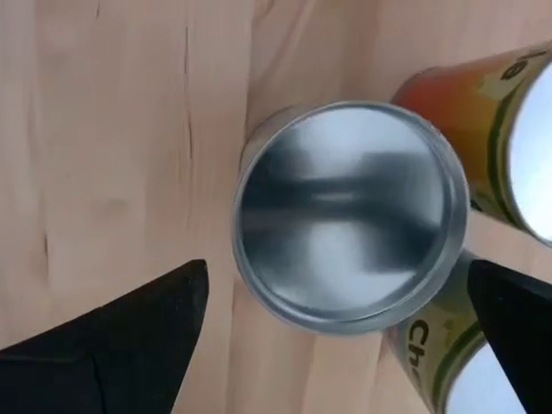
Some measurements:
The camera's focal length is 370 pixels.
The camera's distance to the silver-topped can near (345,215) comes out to 4 inches.
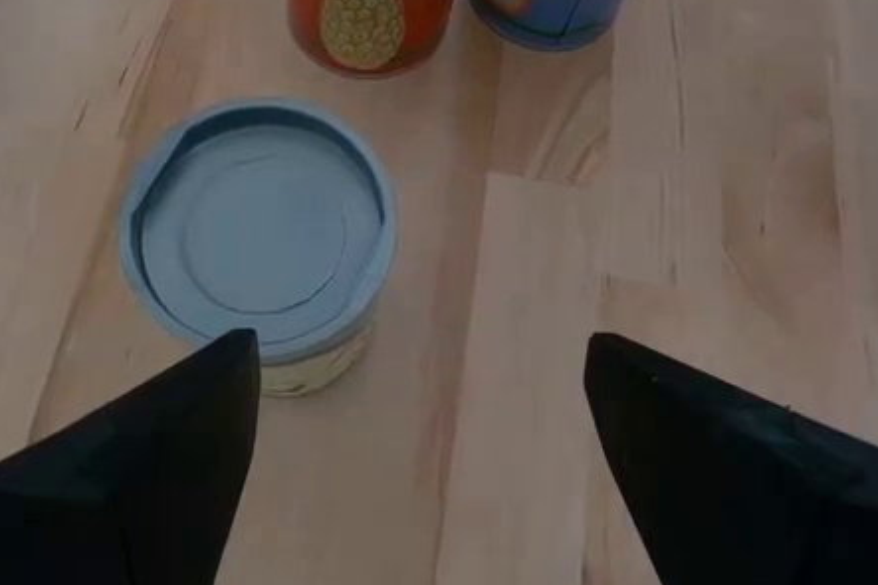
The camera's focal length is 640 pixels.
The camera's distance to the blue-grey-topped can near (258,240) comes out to 6 inches.
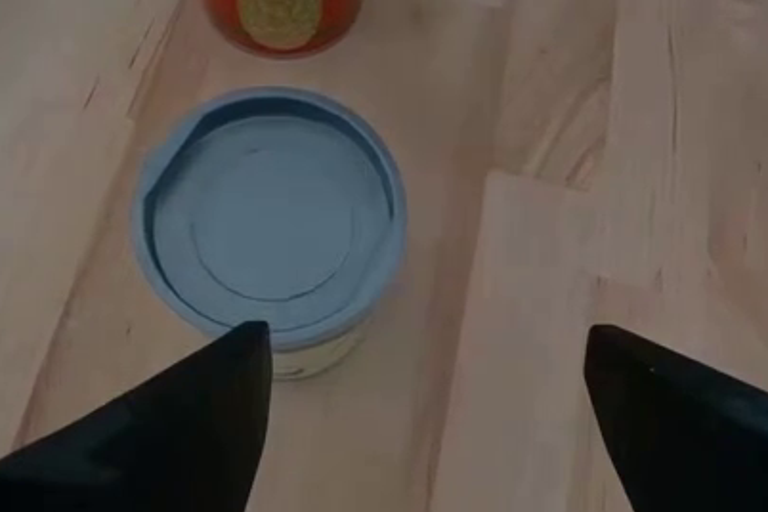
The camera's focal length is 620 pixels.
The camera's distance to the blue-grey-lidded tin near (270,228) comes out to 6 inches.
